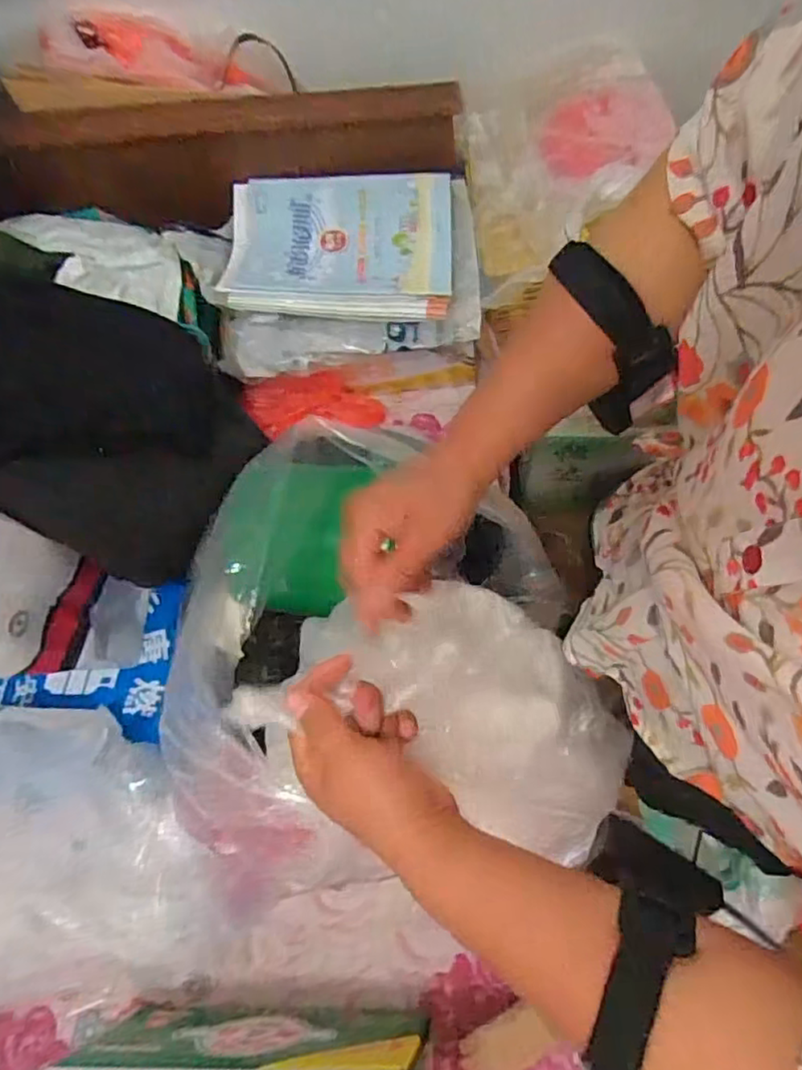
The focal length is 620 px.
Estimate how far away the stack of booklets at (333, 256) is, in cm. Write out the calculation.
Opposite edges: (215, 285), (452, 285)
Real size ≈ 34.0 cm
Size in pixels = 452 − 215 = 237 px
Depth = focal length × real size ÷ size in pixels = 620 × 34.0 ÷ 237 = 88.9 cm
